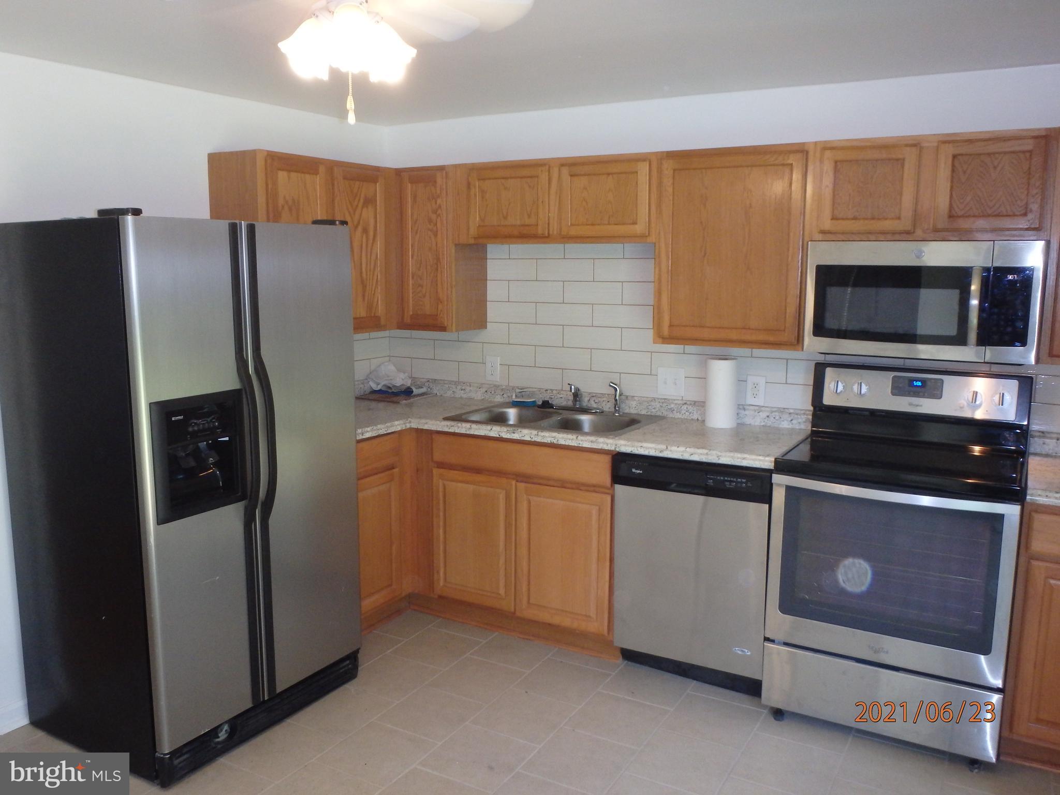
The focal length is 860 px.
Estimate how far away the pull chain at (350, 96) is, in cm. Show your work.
Edge pixels: (348, 72), (351, 124)
Physical span ≈ 11.0 cm
Span in the image = √((351 - 348)² + (124 - 72)²) = 52 px
Depth = focal length · physical span / span in the image = 860 · 11.0 / 52 = 181.9 cm
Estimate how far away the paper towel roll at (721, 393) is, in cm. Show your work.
Edge pixels: (721, 357), (721, 429)
Physical span ≈ 30.3 cm
Span in the image = 429 - 357 = 72 px
Depth = focal length · physical span / span in the image = 860 · 30.3 / 72 = 361.9 cm
